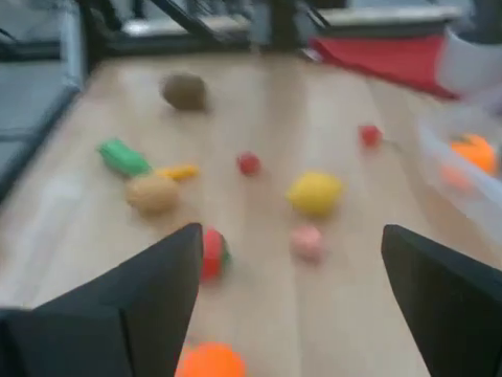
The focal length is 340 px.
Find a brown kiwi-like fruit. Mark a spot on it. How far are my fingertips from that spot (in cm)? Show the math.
Where the fingertips would meet: at (298, 243), depth ~ 10.9 cm
Brown kiwi-like fruit: at (183, 90), depth ~ 49.0 cm
Forward = object depth - fingertip depth = 49.0 - 10.9 = 38.1 cm
Right of the fingertips ~ -12.8 cm
Down from the fingertips ~ -15.6 cm
Straight-line distance = sqrt(forward**2 + right**2 + down**2) = sqrt(38.1**2 + (-12.8)**2 + (-15.6)**2) = 43.1 cm
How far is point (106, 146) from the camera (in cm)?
41.9
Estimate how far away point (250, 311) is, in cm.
29.0
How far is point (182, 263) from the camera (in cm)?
7.9
